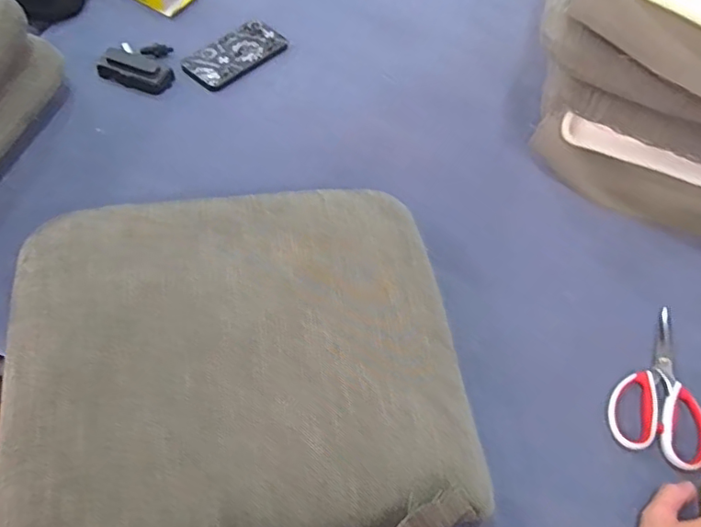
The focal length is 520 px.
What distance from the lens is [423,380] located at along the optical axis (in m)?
0.49

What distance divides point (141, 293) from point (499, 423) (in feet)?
1.28

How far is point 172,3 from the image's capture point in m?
0.83

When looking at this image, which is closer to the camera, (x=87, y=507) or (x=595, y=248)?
(x=87, y=507)

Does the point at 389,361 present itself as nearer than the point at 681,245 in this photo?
Yes

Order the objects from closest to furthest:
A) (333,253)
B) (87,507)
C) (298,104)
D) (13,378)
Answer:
1. (87,507)
2. (13,378)
3. (333,253)
4. (298,104)

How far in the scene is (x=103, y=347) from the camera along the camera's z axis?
1.535ft

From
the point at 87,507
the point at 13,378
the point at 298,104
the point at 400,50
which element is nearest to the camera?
the point at 87,507

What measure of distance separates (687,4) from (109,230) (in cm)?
62.3

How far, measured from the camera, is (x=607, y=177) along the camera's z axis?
0.72 meters

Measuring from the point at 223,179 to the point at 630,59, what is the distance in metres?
0.50

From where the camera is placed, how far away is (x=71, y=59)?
72.8 centimetres

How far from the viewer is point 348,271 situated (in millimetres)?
545

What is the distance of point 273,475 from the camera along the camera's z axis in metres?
0.44

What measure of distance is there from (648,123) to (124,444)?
27.05 inches

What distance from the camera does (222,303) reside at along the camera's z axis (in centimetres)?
50.9

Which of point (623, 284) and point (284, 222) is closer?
point (284, 222)

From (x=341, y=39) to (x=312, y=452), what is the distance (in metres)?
0.67

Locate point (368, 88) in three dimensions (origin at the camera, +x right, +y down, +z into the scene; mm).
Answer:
(26, -268, 824)

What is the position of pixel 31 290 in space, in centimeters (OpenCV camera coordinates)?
(-31.5, 2.7, 49.0)

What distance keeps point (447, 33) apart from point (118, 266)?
659 millimetres

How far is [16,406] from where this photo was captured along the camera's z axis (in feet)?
1.41

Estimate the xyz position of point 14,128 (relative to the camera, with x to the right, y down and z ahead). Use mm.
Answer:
(-406, -162, 611)
